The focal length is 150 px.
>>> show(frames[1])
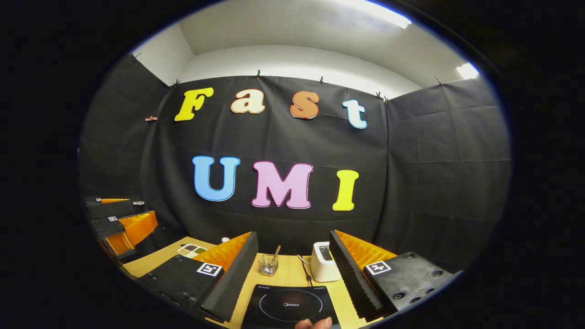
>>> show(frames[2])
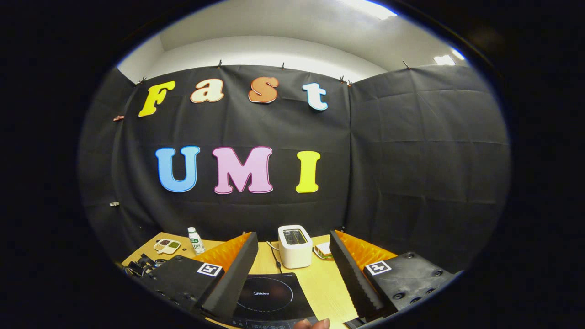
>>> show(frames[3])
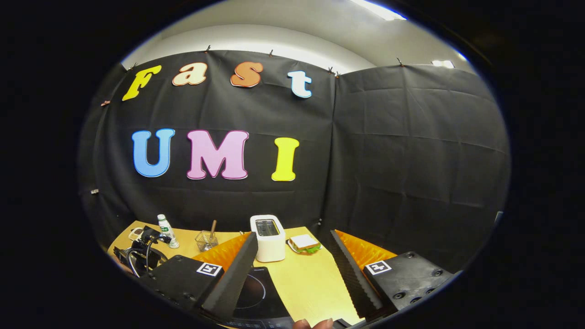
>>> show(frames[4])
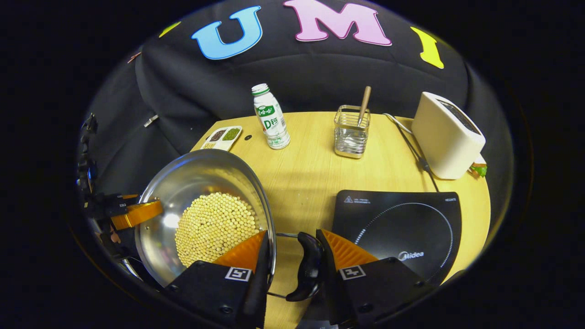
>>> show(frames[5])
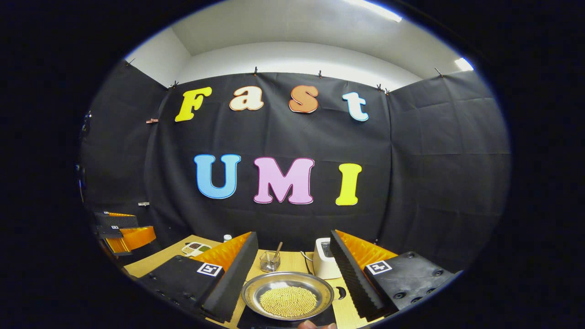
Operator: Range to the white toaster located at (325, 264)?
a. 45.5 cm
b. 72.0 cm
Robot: a
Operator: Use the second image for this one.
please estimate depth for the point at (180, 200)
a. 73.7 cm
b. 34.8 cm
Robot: a
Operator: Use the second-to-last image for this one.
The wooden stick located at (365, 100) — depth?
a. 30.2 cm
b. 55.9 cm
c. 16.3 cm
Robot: a
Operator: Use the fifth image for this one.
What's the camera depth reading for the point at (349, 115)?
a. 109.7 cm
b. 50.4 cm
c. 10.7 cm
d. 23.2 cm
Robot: a
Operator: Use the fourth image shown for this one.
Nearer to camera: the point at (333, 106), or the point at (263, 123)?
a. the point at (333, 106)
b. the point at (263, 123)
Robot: b
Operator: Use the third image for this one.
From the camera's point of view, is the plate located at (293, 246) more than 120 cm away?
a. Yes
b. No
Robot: b
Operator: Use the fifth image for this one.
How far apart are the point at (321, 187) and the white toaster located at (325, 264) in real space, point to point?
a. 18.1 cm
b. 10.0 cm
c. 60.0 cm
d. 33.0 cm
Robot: c
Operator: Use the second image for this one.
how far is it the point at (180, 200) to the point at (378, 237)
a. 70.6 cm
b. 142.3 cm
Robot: b
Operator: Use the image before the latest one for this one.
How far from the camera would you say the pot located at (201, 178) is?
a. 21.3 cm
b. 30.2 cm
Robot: a
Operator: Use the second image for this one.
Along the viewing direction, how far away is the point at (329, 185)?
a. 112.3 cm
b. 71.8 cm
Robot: a
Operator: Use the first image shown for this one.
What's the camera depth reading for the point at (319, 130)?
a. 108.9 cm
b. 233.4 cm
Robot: a
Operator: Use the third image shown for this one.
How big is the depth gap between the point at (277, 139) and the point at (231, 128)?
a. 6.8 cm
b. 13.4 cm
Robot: b
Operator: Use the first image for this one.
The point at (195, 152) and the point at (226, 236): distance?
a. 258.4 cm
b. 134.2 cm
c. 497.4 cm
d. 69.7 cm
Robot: d
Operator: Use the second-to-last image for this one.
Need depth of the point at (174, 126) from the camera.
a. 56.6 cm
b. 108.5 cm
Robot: a
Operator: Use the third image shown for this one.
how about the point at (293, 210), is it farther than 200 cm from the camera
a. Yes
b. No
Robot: b
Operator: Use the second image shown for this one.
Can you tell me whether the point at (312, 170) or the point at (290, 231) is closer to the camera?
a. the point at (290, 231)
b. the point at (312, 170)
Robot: a
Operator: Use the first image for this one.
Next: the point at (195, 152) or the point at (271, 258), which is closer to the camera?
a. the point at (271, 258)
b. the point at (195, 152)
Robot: a
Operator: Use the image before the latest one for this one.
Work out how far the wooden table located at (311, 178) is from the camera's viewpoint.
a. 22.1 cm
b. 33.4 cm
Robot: b
